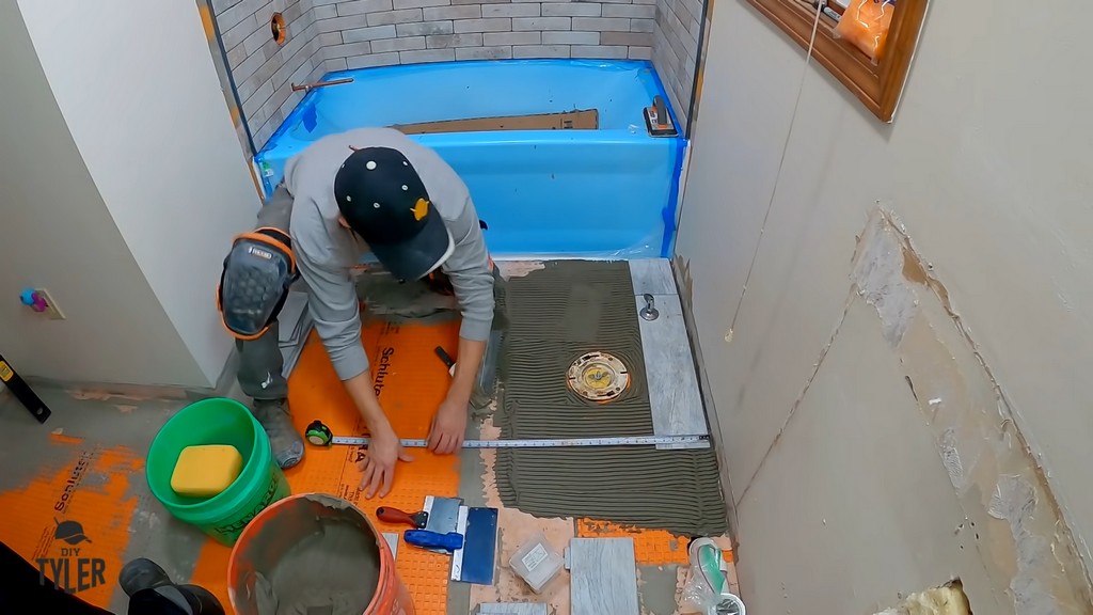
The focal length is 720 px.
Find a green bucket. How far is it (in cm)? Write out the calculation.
Position in the image: (240, 490)
Edge pixels: (184, 408), (248, 522)
Size in pixels = √((248 - 184)² + (522 - 408)²) = 131 px
True size ≈ 30.0 cm
Depth = focal length · true size / size in pixels = 720 · 30.0 / 131 = 164.9 cm
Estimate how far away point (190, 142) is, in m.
1.922
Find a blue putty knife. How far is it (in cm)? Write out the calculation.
Position in the image: (475, 546)
Edge pixels: (471, 582), (480, 508)
Size in pixels = √((480 - 471)² + (582 - 508)²) = 75 px
True size ≈ 18.1 cm
Depth = focal length · true size / size in pixels = 720 · 18.1 / 75 = 173.8 cm
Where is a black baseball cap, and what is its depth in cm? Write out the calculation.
Position in the image: (393, 211)
Edge pixels: (352, 154), (431, 270)
Size in pixels = √((431 - 352)² + (270 - 154)²) = 140 px
True size ≈ 27.4 cm
Depth = focal length · true size / size in pixels = 720 · 27.4 / 140 = 140.9 cm
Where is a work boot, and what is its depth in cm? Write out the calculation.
Position in the image: (162, 589)
Edge pixels: (119, 576), (223, 611)
Size in pixels = √((223 - 119)² + (611 - 576)²) = 110 px
True size ≈ 23.4 cm
Depth = focal length · true size / size in pixels = 720 · 23.4 / 110 = 153.2 cm
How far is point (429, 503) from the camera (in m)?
1.821
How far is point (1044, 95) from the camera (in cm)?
83.1
